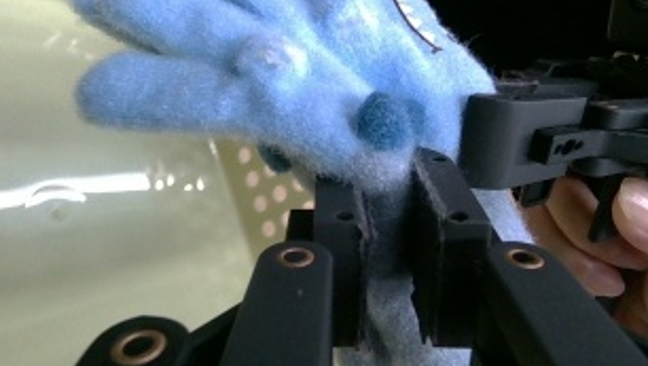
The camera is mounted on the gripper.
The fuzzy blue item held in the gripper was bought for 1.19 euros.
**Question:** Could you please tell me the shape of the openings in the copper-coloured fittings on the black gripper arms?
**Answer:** Round

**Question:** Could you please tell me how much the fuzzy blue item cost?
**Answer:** 1.19 euros

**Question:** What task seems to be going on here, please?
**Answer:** A black gripper seems to be grasping a fuzzy blue fabric item to pick it up or move it.

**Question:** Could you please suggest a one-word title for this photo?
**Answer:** Gripping

**Question:** does the point at pixel (295, 83) exceed 4 centimeters in distance from the camera
Yes or no?
**Answer:** Yes.

**Question:** Along the viewing direction, how far away is the spot at pixel (200, 267)?
**Answer:** Estimated at 24.6 centimeters.

